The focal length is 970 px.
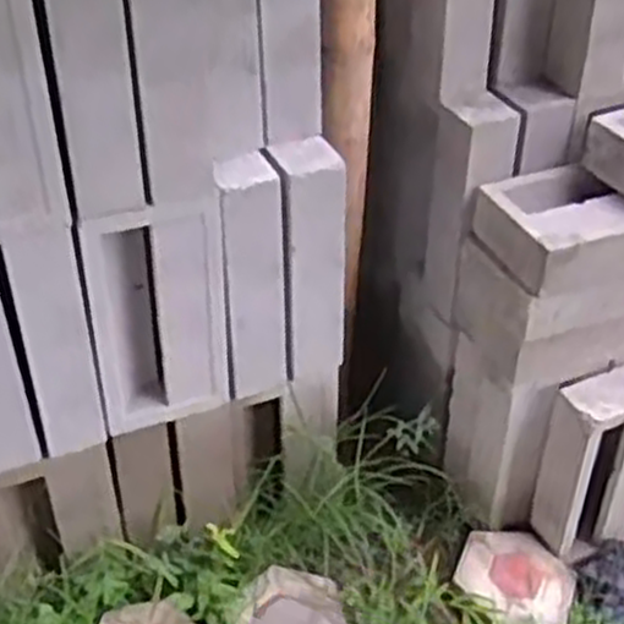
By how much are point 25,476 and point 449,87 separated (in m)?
0.891

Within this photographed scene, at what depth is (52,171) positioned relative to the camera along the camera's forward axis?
46.47 inches

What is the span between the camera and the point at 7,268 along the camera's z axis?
1.255m

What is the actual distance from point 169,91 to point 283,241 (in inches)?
12.90

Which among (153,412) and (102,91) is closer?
(102,91)

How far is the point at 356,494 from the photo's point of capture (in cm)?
161.7

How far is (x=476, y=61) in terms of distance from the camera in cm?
153.7

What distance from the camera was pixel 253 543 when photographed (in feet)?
5.246

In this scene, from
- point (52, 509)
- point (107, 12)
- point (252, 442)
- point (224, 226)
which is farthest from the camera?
point (252, 442)

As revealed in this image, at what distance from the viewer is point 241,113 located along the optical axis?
4.203ft

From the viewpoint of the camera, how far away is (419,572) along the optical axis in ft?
5.585

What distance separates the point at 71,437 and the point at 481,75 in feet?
2.815

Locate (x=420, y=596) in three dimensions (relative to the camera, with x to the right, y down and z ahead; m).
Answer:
(0.184, 0.486, 1.676)

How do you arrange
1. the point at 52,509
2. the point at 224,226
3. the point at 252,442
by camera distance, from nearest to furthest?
the point at 224,226, the point at 52,509, the point at 252,442

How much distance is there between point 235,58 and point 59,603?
2.876 feet

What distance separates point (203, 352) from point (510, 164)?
0.572 meters

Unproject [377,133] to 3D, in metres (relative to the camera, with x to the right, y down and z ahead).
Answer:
(0.103, -0.284, 1.534)

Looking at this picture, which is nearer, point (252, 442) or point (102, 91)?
point (102, 91)

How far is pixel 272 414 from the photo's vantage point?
1.640 m

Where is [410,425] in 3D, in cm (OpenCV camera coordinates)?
(16.8, 19.4, 167.7)

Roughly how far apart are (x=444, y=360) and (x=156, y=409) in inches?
20.85

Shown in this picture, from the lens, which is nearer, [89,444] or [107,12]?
[107,12]

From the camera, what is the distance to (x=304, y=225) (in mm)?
1434
